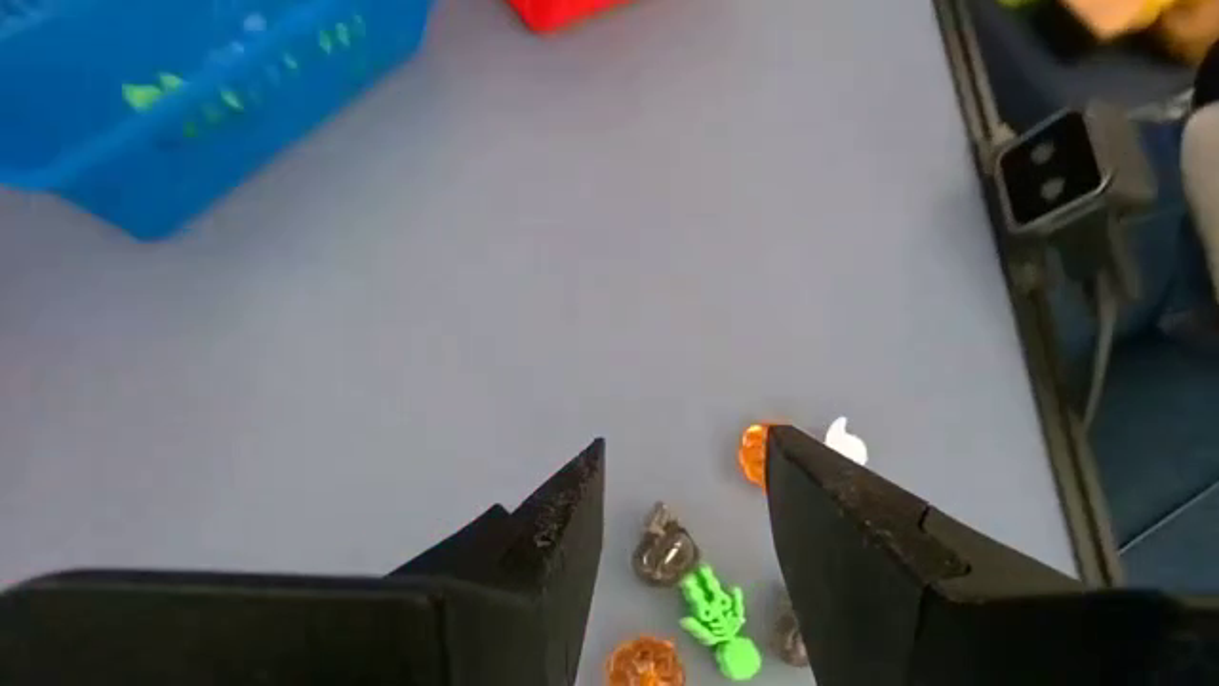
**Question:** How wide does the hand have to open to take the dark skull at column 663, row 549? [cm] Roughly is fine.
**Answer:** 2

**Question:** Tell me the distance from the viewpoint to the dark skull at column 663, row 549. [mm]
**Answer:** 186

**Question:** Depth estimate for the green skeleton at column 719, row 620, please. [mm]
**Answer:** 189

